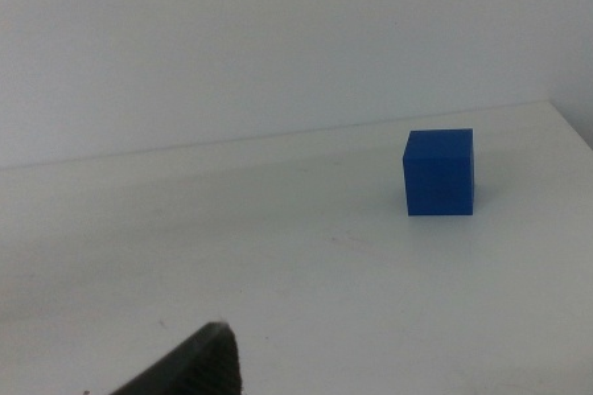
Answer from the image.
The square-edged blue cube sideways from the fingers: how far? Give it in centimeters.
right: 3.1 cm
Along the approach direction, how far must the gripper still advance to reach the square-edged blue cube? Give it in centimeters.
32.3 cm
